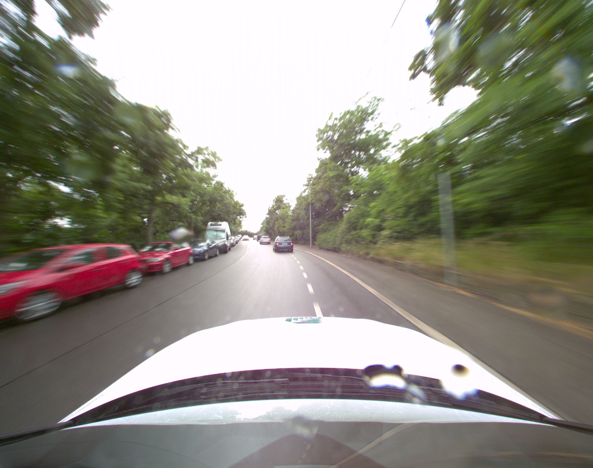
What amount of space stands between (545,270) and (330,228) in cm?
1775

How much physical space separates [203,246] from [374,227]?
1106cm

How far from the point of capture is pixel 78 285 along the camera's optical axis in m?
5.30

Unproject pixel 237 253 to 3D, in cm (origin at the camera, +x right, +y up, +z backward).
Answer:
(-540, -180, -1892)

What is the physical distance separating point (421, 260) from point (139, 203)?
14.0 m

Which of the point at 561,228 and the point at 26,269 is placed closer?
the point at 561,228

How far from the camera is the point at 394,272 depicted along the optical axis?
827 cm

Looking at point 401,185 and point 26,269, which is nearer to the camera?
point 26,269

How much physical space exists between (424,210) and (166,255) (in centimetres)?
1186

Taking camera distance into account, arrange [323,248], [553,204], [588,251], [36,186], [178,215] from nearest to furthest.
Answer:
[588,251] → [553,204] → [36,186] → [178,215] → [323,248]

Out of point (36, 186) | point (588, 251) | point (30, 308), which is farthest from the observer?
point (36, 186)

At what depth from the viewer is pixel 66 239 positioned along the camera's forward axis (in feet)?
40.4

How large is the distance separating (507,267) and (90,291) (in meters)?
9.74

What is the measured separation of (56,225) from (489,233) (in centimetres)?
1920

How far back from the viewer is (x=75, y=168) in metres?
7.23

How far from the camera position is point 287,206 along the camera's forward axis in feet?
186

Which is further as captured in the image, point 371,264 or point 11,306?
point 371,264

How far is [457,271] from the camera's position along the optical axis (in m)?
5.82

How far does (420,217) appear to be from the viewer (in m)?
9.76

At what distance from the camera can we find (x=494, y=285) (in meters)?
4.72

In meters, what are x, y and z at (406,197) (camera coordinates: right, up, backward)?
(5.35, 1.77, -11.26)

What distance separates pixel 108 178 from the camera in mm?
9255

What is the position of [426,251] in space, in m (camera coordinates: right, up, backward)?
(4.48, -0.65, -7.91)
